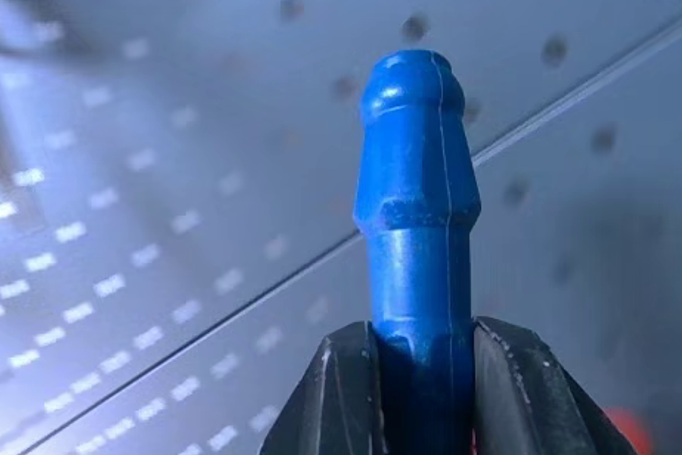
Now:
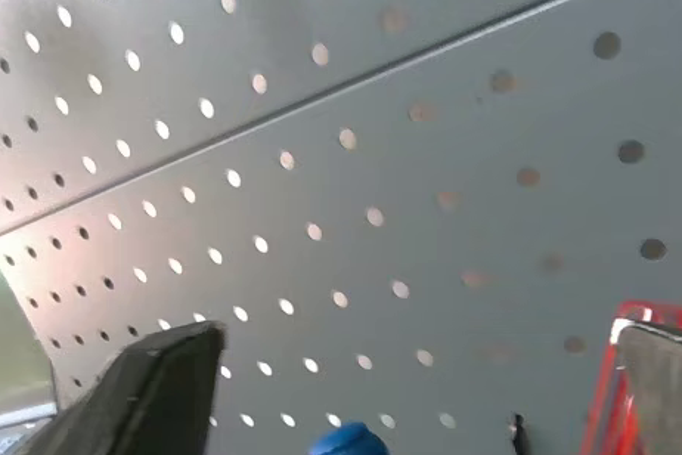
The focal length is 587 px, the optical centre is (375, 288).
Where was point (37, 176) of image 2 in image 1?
[24, 413]
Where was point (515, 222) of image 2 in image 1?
hidden
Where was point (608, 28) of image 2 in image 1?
hidden
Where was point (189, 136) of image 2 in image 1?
[155, 352]
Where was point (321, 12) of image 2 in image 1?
[243, 233]
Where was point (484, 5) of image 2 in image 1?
hidden
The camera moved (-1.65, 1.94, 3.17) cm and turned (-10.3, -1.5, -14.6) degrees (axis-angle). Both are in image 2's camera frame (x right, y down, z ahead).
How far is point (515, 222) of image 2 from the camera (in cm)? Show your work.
Match in image 1: hidden, so can't triangulate
Estimated depth ≈ 21.4 cm
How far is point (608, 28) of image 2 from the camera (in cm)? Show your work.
Match in image 1: hidden, so can't triangulate
Estimated depth ≈ 17.2 cm
